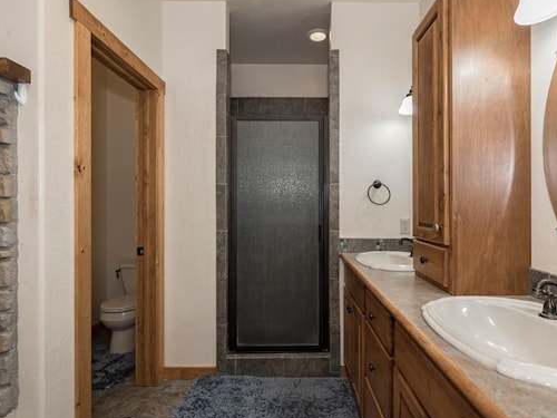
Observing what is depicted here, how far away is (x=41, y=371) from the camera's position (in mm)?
1354

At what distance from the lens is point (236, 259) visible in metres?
2.67

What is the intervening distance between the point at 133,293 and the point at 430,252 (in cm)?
284

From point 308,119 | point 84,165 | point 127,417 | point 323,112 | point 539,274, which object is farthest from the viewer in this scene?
point 323,112

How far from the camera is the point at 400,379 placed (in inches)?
45.2

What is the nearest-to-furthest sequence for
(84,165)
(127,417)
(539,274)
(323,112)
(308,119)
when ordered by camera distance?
(539,274), (84,165), (127,417), (308,119), (323,112)

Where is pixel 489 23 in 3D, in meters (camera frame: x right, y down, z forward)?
(0.87, -0.76, 1.35)

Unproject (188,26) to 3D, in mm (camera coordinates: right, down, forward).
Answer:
(-663, -1370, 2608)

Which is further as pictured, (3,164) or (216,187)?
(216,187)

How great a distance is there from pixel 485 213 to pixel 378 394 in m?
0.88

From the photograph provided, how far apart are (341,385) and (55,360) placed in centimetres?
175

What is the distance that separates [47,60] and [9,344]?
1.06 metres

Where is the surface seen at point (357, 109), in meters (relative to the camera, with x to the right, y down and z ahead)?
(0.60, -0.75, 2.53)

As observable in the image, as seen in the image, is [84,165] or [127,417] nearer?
[84,165]

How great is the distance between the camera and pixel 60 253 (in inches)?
57.0

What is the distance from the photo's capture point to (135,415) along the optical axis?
215 centimetres

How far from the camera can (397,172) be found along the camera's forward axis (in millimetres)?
2529

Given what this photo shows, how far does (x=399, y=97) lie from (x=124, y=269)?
9.53ft

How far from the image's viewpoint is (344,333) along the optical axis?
2396mm

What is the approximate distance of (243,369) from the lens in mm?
2552

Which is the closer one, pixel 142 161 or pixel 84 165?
pixel 84 165

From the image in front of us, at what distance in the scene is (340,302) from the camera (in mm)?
2505

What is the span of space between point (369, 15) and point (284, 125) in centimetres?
105
